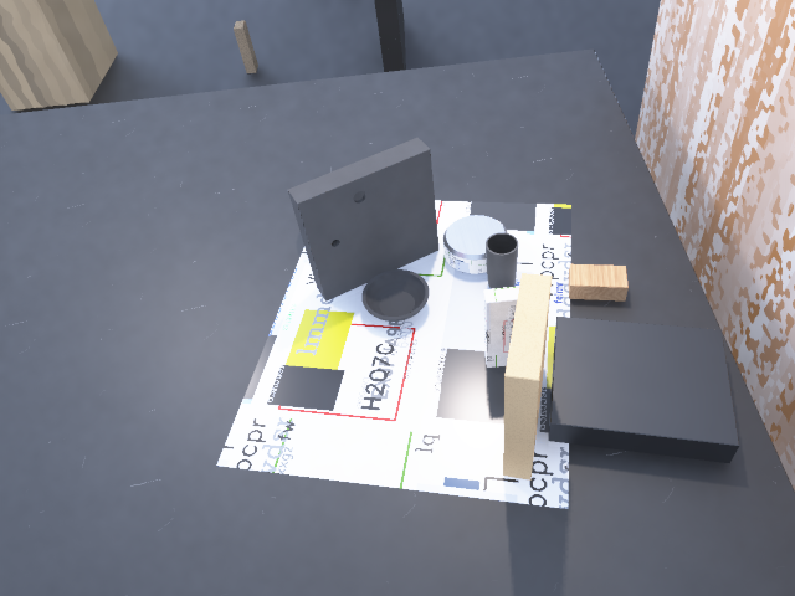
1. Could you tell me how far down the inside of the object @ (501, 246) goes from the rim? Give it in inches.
roughly 2.5 inches
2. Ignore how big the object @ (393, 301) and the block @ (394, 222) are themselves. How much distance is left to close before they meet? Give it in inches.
roughly 0.6 inches
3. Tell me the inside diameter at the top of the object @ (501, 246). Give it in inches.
roughly 1.4 inches
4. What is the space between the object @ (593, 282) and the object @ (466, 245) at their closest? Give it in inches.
roughly 3.3 inches
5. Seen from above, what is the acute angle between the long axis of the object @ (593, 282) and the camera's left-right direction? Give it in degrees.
roughly 9°
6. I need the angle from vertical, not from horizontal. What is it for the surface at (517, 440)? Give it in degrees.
roughly 0°
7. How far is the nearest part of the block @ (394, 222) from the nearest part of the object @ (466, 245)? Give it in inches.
roughly 0.3 inches
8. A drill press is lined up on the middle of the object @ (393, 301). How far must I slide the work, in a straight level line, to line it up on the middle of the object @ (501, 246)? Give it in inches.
roughly 5.4 inches
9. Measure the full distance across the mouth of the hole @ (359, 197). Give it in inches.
roughly 0.6 inches
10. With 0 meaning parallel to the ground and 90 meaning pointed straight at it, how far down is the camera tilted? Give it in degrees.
roughly 47°
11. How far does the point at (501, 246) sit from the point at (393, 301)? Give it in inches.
roughly 6.0 inches
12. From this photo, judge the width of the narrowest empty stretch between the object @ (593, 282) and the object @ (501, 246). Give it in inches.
roughly 2.6 inches
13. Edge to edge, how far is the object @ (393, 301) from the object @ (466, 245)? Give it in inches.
roughly 2.0 inches
